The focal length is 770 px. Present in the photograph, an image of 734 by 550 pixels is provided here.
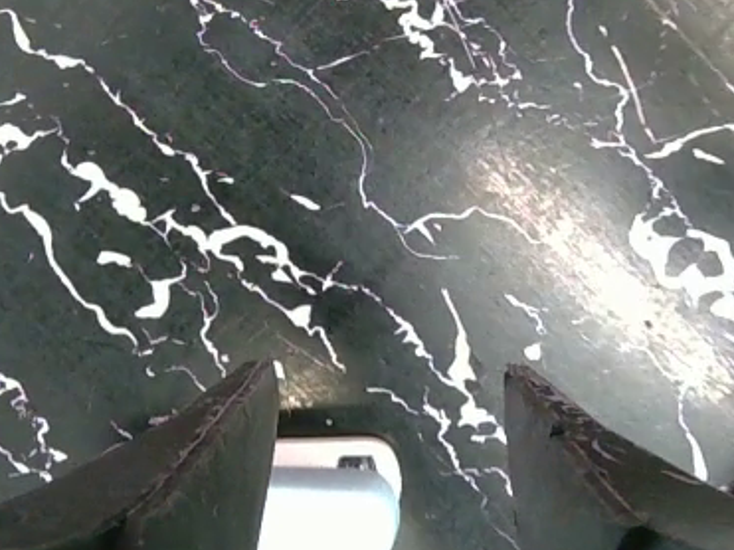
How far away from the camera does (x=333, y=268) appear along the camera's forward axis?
0.27 m

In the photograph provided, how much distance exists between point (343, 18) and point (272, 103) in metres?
0.04

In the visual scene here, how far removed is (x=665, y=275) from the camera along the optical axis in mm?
268

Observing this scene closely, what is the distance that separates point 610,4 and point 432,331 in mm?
128

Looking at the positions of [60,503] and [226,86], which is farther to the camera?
[226,86]

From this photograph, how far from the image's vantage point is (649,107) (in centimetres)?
26.3

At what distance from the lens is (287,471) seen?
0.23 m

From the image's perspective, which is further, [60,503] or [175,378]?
[175,378]

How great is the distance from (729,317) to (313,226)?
151 mm

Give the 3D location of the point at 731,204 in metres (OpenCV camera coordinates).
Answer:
(0.128, -0.025, 0.266)

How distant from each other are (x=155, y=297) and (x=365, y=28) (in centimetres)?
11.7

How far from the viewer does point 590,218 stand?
0.27 m

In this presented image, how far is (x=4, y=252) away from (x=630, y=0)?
0.23 metres

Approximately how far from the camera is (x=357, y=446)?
266 millimetres

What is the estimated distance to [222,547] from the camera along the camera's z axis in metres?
0.11

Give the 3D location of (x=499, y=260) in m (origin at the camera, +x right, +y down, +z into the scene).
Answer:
(0.046, -0.005, 0.269)

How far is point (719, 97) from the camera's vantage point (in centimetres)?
26.2

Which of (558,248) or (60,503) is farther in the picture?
(558,248)

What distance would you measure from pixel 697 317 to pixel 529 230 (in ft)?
0.22

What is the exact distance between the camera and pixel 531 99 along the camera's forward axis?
26.4cm

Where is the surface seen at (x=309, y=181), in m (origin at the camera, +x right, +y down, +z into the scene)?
(-0.019, -0.032, 0.267)
